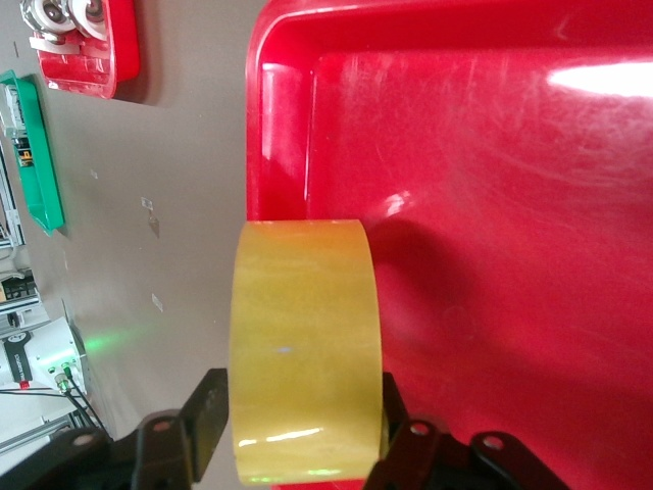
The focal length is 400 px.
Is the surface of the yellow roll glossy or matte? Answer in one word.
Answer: Glossy
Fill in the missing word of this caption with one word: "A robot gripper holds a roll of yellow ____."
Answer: Tape
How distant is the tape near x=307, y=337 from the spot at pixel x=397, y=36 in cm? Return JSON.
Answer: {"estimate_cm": 12.6}
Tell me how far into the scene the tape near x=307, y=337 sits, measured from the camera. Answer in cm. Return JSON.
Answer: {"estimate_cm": 12.7}
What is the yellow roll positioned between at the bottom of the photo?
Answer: The black gripper fingers
